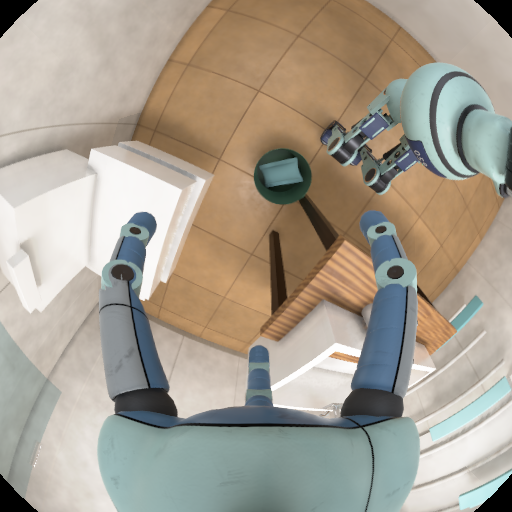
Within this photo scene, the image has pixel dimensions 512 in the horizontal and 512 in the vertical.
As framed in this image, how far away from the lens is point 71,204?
422mm

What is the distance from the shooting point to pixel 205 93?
32.75 inches

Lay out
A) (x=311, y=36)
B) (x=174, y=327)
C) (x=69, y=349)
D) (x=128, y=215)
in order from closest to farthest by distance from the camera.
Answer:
(x=128, y=215) < (x=311, y=36) < (x=69, y=349) < (x=174, y=327)

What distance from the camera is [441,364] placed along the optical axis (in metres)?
1.129

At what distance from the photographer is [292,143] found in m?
0.973

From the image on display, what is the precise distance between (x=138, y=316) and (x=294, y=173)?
1.023 meters

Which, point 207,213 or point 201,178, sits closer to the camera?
point 201,178

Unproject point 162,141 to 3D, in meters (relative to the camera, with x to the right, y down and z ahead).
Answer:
(-0.549, -0.672, 0.971)

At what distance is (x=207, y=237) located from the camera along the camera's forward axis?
1287mm

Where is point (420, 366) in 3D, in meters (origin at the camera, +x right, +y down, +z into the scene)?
(0.647, 0.434, 0.525)

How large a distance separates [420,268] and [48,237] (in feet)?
7.380

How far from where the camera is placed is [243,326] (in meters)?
1.719

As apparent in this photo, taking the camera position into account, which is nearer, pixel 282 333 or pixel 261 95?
pixel 282 333

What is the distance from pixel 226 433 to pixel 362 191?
131.5 cm

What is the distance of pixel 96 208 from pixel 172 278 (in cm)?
99.3

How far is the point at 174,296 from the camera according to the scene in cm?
157.6

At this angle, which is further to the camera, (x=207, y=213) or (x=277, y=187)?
(x=207, y=213)

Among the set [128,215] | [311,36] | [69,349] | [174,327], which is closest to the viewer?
[128,215]

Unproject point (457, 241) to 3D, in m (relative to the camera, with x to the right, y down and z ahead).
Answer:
(1.825, -0.131, 1.182)

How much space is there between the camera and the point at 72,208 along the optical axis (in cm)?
43.5

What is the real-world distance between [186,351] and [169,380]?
0.346 m

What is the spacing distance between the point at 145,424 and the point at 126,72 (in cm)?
117.5

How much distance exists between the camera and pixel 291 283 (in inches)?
57.11
